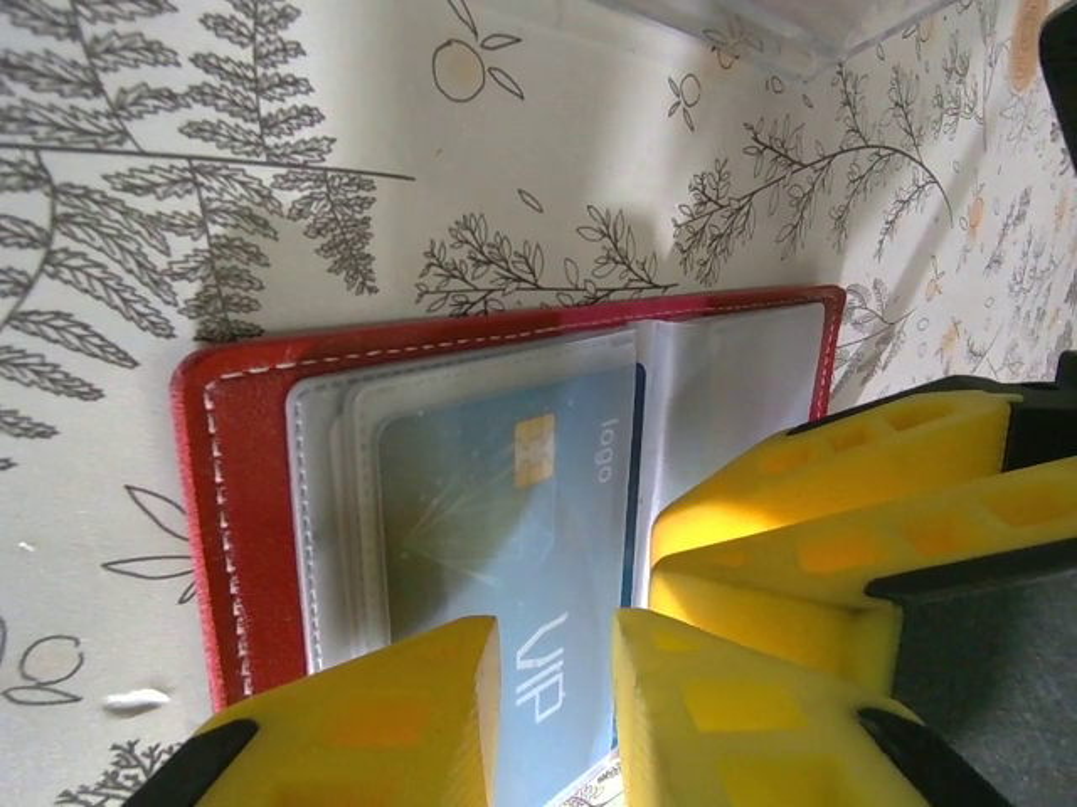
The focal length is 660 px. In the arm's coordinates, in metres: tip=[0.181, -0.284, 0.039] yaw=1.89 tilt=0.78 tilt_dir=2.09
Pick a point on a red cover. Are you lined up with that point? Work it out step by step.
Red cover: pixel (229, 390)
Where the gripper would land if lowered vertically: (476, 592)
Gap right in the picture ≈ -0.032 m
Gap up in the picture ≈ 0.041 m
Picture right, in the arm's axes = (cos(yaw), sin(yaw)) = (cos(1.89), sin(1.89)) = (-0.314, 0.949)
Picture up, in the arm's axes = (-sin(yaw), cos(yaw)) = (-0.949, -0.314)
Move = gap right · picture right + gap up · picture up = -0.032 · (-0.314, 0.949) + 0.041 · (-0.949, -0.314) = (-0.029, -0.043) m
Goal = tip + move = (0.181, -0.284) + (-0.029, -0.043) = (0.152, -0.327) m
Distance to move = √((-0.029)² + (-0.043)²) = 0.052 m
Lined up (within 0.02 m)? 0.052 ≥ 0.02, so no
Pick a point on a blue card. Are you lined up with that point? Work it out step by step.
Blue card: pixel (502, 486)
Where the gripper would land if lowered vertically: (476, 592)
Gap right in the picture ≈ 0.007 m
Gap up in the picture ≈ 0.017 m
Picture right, in the arm's axes = (cos(yaw), sin(yaw)) = (cos(1.89), sin(1.89)) = (-0.314, 0.949)
Picture up, in the arm's axes = (-sin(yaw), cos(yaw)) = (-0.949, -0.314)
Move = gap right · picture right + gap up · picture up = 0.007 · (-0.314, 0.949) + 0.017 · (-0.949, -0.314) = (-0.018, 0.001) m
Goal = tip + move = (0.181, -0.284) + (-0.018, 0.001) = (0.163, -0.283) m
Distance to move = √((-0.018)² + 0.001²) = 0.018 m
Lined up (within 0.02 m)? 0.018 < 0.02, so yes
